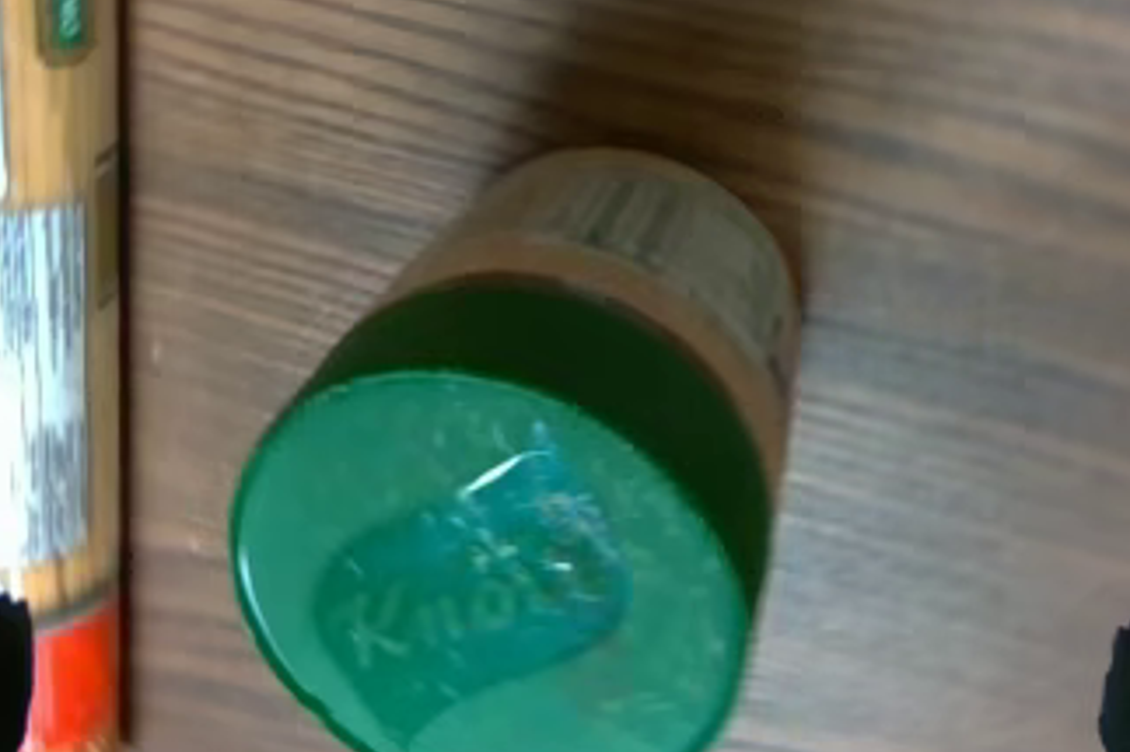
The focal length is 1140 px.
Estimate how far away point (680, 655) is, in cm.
13.0
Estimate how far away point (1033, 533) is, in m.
0.206
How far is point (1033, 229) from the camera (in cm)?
18.5
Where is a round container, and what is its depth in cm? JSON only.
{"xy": [502, 533], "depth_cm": 12.9}
